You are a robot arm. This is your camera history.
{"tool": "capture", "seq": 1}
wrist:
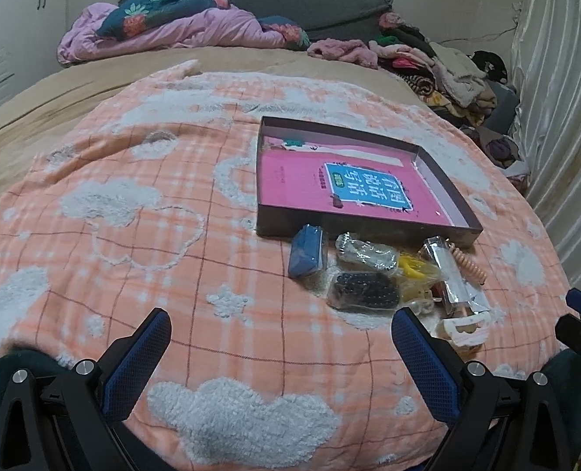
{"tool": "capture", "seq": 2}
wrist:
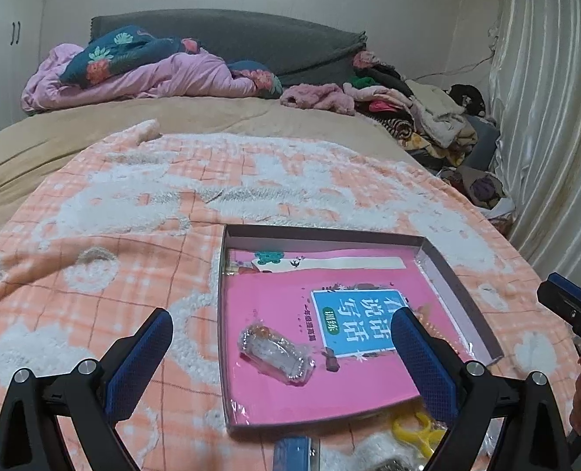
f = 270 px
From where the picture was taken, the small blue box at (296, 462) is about 0.132 m away.
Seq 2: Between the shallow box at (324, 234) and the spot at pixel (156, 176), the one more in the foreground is the shallow box at (324, 234).
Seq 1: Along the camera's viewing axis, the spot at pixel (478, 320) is 0.223 m out.
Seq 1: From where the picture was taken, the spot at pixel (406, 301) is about 0.243 m away.
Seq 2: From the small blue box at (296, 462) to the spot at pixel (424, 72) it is 2.591 m.
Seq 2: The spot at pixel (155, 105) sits 0.959 m from the camera.
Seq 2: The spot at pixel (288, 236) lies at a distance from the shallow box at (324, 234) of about 0.049 m.
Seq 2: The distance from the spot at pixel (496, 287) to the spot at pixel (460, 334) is 0.181 m.
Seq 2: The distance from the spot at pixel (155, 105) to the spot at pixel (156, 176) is 0.770 m.
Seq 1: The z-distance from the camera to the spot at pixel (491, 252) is 0.330 m.
